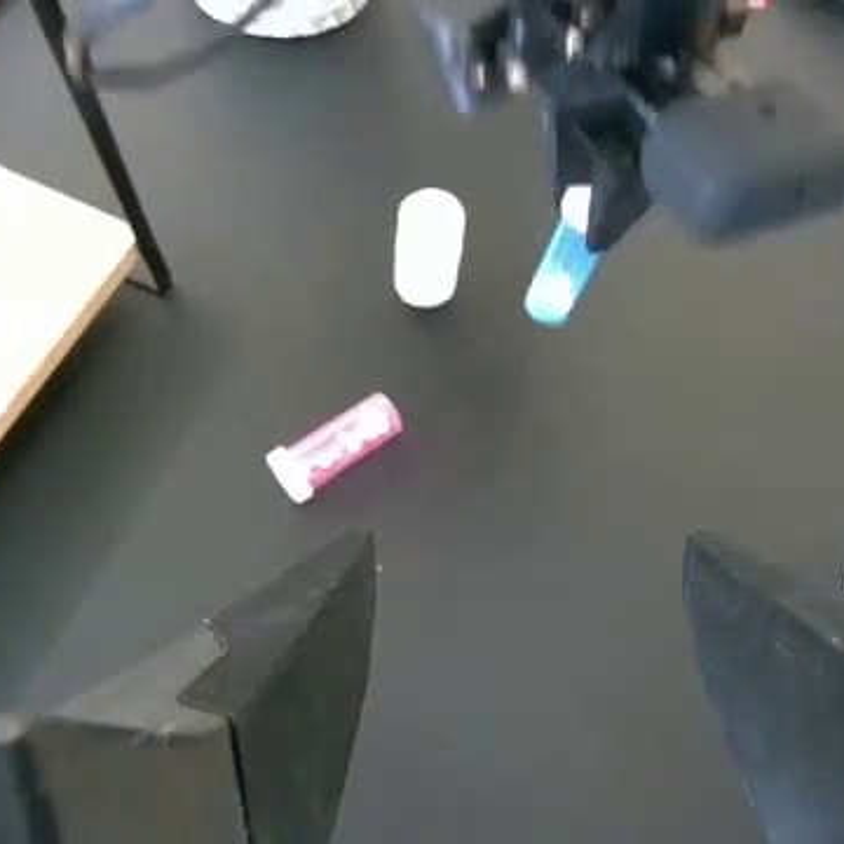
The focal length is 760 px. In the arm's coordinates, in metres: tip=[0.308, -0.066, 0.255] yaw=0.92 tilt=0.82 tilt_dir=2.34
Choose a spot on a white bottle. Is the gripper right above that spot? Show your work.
White bottle: pixel (430, 244)
Where the gripper would land: (395, 723)
Error right in the picture ≈ 0.003 m
Error up in the picture ≈ 0.212 m
Picture right, in the arm's axes = (cos(yaw), sin(yaw)) = (cos(0.92), sin(0.92)) = (0.606, 0.796)
Picture up, in the arm's axes = (-sin(yaw), cos(yaw)) = (-0.796, 0.606)
Move = error right × picture right + error up × picture up = 0.003 × (0.606, 0.796) + 0.212 × (-0.796, 0.606) = (-0.167, 0.131) m
Target = tip + move = (0.308, -0.066) + (-0.167, 0.131) = (0.141, 0.065) m
Length of the move = √((-0.167)² + 0.131²) = 0.212 m
Lined up (within 0.02 m)? 0.212 ≥ 0.02, so no
